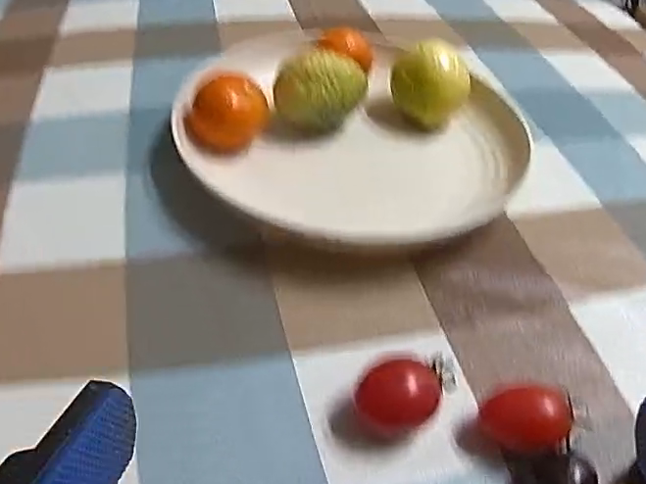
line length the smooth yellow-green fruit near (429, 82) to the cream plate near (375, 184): 7.0 cm
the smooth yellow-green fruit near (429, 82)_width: 5.0 cm
